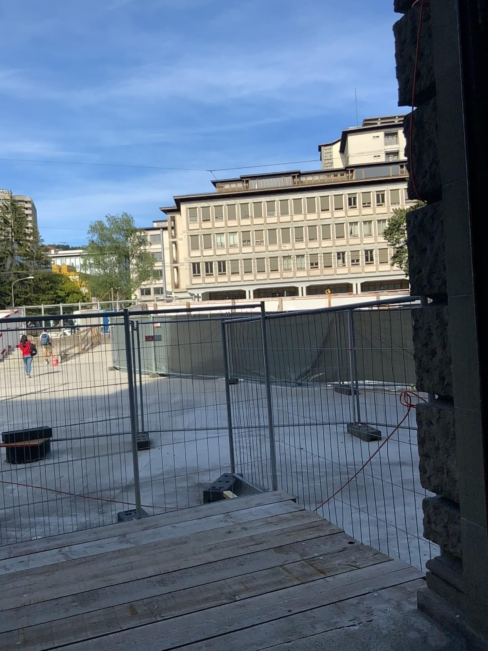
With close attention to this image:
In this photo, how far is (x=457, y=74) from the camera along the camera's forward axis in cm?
209

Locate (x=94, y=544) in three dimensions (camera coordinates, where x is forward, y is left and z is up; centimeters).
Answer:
(401, 110, -167)

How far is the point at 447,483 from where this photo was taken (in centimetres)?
264

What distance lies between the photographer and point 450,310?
247 cm

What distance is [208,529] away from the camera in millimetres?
4172

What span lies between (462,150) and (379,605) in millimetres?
2354

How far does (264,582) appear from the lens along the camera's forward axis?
3.26 meters

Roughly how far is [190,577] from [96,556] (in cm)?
80

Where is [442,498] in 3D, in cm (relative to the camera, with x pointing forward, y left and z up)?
(269, -99, -89)

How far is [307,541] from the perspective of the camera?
152 inches

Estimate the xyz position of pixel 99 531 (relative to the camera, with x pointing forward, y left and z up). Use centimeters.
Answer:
(428, 114, -168)

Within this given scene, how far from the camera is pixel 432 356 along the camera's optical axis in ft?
8.75

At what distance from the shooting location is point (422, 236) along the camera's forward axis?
2693 mm

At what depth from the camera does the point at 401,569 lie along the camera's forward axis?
10.8ft

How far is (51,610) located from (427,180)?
10.2 feet
